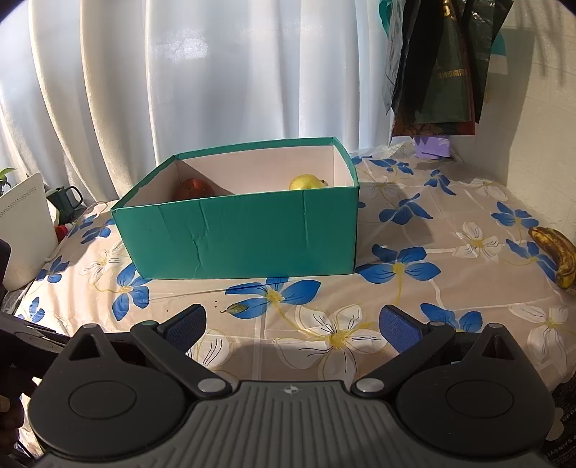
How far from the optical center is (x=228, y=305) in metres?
0.284

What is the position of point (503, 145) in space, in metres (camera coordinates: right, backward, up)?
(0.469, -0.426, 0.214)

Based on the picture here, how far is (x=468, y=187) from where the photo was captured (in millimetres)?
469

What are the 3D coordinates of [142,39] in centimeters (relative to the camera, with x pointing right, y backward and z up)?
(-30.9, -37.5, 42.4)

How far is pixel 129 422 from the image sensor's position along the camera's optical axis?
0.038 metres

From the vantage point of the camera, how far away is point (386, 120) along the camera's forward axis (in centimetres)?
60.7

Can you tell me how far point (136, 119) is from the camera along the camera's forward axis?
481 millimetres

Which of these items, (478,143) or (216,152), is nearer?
(216,152)

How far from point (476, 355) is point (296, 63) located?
0.621 m

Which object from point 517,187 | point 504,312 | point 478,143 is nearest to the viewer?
point 504,312

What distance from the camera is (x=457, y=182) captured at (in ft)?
1.594

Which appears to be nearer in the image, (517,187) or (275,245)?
(275,245)

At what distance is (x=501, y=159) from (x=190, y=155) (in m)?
0.646

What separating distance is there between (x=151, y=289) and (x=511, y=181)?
0.700m

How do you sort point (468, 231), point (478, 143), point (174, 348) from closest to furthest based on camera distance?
point (174, 348) → point (468, 231) → point (478, 143)

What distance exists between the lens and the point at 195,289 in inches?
12.10

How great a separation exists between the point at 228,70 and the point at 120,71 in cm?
24.6

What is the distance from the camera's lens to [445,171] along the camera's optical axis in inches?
20.84

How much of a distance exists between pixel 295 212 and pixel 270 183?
216mm

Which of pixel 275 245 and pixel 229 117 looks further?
pixel 229 117

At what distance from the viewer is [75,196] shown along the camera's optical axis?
56.1cm

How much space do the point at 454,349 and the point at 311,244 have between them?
0.215 metres

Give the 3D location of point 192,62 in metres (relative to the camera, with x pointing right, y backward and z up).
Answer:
(-0.206, -0.445, 0.380)
